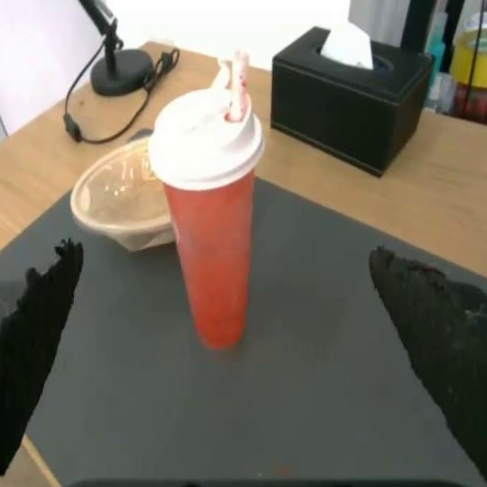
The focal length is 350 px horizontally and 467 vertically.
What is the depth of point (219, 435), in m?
0.32
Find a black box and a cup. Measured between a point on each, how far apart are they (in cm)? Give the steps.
Black box: at (359, 114), depth ≈ 48.6 cm
Cup: at (205, 154), depth ≈ 23.9 cm
Difference in the image plane ≈ 24.4 cm
Depth difference = 48.6 - 23.9 = 24.7 cm
Total distance = √(difference in the image plane² + depth difference²) = √(24.4² + 24.7²) = 34.7 cm
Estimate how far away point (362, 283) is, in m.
0.40
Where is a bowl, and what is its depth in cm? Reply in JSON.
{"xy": [118, 199], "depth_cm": 47.2}
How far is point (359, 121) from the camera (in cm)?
49.0
